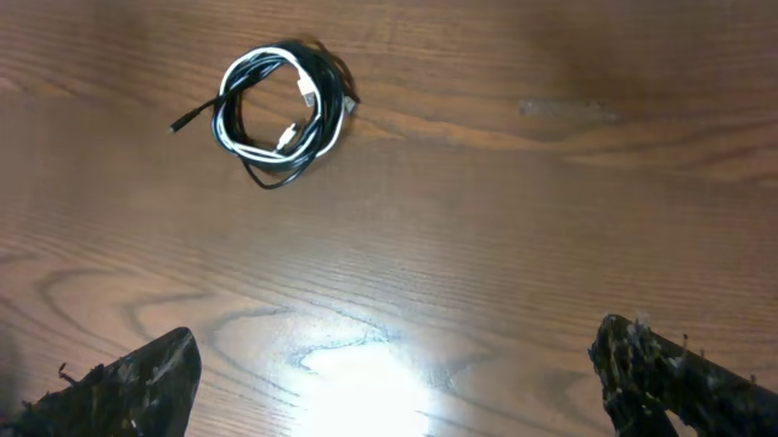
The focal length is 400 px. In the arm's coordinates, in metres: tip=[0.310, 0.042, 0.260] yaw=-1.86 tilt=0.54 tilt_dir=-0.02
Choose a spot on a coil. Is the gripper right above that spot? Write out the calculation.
Coil: pixel (182, 121)
Spot straight below the gripper: (432, 281)
Gap right in the image ~ -0.257 m
Gap up in the image ~ 0.159 m
Image right, in the arm's axes = (cos(yaw), sin(yaw)) = (cos(-1.86), sin(-1.86)) = (-0.285, -0.958)
Image up, in the arm's axes = (-sin(yaw), cos(yaw)) = (0.958, -0.285)
Move = gap right * image right + gap up * image up = -0.257 * (-0.285, -0.958) + 0.159 * (0.958, -0.285) = (0.226, 0.201) m
New position = tip + move = (0.310, 0.042) + (0.226, 0.201) = (0.536, 0.243) m
Length of the move = sqrt(0.226**2 + 0.201**2) = 0.302 m
Lined up (within 0.02 m)? 0.302 >= 0.02, so no
